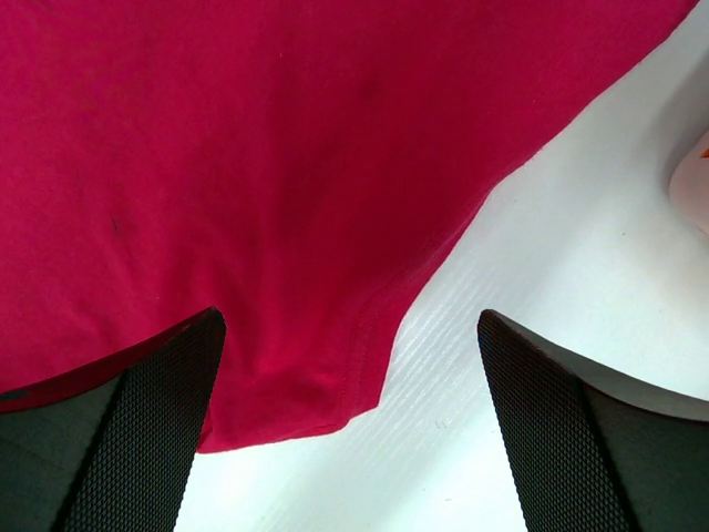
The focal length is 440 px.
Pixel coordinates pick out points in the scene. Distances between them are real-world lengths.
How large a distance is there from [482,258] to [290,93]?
0.107 metres

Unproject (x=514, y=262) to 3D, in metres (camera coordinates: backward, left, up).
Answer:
(-0.198, -0.072, 0.002)

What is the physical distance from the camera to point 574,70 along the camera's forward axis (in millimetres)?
169

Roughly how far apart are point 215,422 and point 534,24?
0.212 meters

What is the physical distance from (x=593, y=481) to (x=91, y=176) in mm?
182

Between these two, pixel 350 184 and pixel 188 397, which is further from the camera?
pixel 350 184

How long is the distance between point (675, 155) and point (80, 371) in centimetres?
23.4

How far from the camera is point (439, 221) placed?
0.598ft

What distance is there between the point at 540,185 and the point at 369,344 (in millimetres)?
102

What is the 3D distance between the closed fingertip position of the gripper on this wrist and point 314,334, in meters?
0.047

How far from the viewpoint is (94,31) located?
0.149 m

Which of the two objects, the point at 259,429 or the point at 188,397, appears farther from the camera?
the point at 259,429

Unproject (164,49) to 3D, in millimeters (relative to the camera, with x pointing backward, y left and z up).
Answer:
(-153, 68, 77)

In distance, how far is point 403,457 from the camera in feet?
0.741

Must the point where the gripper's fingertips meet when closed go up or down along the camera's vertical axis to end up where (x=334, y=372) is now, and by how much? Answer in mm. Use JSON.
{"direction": "down", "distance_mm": 30}

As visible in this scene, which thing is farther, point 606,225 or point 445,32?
point 606,225

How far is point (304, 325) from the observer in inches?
7.48

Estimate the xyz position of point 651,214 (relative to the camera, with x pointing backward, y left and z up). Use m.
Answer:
(-0.198, -0.136, 0.024)

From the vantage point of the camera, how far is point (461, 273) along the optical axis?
196 mm

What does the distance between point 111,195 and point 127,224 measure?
0.012m

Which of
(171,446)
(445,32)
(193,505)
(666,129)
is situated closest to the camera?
(171,446)

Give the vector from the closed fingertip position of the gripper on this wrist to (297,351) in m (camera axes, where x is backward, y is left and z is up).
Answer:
(-0.045, 0.023, -0.021)

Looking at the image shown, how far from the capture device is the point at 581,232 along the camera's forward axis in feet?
0.646

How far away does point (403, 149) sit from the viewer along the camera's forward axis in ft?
0.565

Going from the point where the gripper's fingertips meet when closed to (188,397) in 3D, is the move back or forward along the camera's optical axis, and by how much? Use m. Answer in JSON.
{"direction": "back", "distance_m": 0.030}

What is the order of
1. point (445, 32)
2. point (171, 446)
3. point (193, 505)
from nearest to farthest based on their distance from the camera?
1. point (171, 446)
2. point (445, 32)
3. point (193, 505)

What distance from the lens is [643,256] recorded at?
0.670ft
